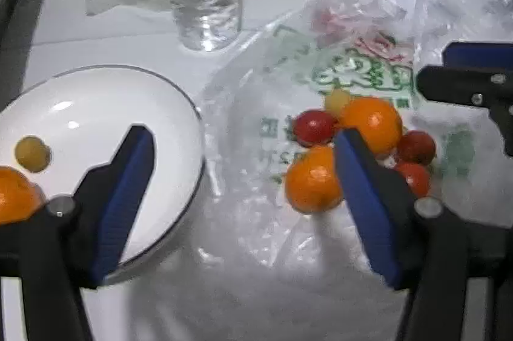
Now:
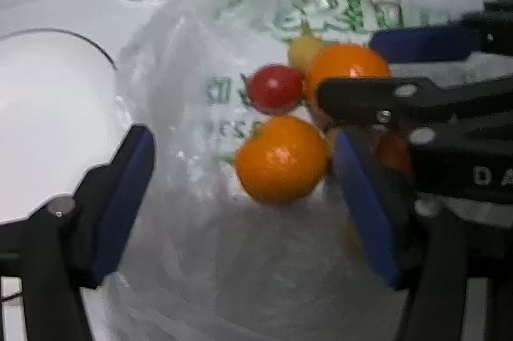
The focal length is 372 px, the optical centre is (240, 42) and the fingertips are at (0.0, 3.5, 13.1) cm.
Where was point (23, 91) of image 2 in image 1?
[103, 116]
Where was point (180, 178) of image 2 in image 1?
[244, 188]
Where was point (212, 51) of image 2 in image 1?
[264, 97]
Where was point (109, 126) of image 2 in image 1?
[189, 147]
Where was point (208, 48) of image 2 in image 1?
[260, 94]
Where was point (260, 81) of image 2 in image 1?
[303, 121]
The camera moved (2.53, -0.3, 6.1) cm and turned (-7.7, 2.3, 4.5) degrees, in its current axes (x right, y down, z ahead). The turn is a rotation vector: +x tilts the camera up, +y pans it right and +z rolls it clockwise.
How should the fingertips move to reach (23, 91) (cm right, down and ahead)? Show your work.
Same point in image 1: (103, 116)
Lens distortion: too large to triangulate
Depth by eye ≈ 21.4 cm
Right of the camera ≈ -14.3 cm
Down from the camera ≈ 3.3 cm
Offset = (right, down, depth) − fingertips = (-14.3, 3.3, 21.4) − (0.0, 3.5, 13.1) = (-14.3, -0.2, 8.3) cm
Would closing now pinch that exact spot? no
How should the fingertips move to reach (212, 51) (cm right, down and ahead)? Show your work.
Same point in image 1: (264, 97)
Lens distortion: small
Without the rotation = (264, 97) rotated by (7.7, -2.3, -4.5) degrees = (251, 45)
Disparity in x = 251 − 212 = 39 px
Pixels from centre = 251 − 240 = 11 px
Depth = (focal length × move right − pixels from centre × move ahead) / disparity = (372 × 2.53 − 11 × 6.1) / 39 = (941.16 − 67.1) / 39 = 874.06 / 39 = 22.4 cm
Right of the camera = (x − centre x) × depth / focal length = (212 − 240) × 22.4 / 372 = -1.7 cm
Down from the camera = (y − centre y) × depth / focal length = (51 − 42) × 22.4 / 372 = 0.5 cm
Offset = (right, down, depth) − fingertips = (-1.7, 0.5, 22.4) − (0.0, 3.5, 13.1) = (-1.7, -3.0, 9.3) cm
Would closing now pinch that exact spot? no
